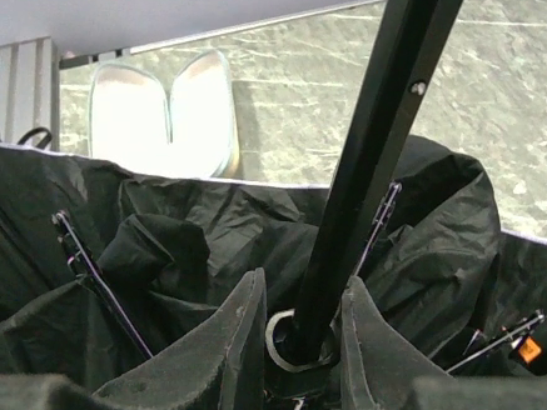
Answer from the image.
- the surface at (352, 10) depth beyond the surface at (521, 66): 93 mm
- the surface at (352, 10) to the surface at (522, 196) dist: 339 mm
- distance camera to the surface at (338, 68): 629 mm
- the surface at (368, 50) z-depth: 641 mm
